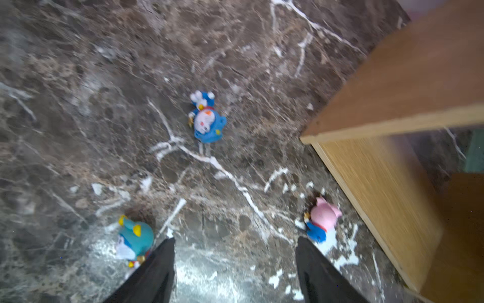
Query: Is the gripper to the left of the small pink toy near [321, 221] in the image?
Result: yep
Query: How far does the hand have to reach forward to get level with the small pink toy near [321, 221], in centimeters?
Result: 8.9 cm
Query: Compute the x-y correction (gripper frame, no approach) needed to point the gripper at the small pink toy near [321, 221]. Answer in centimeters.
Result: 10.6 cm to the right; 8.1 cm down
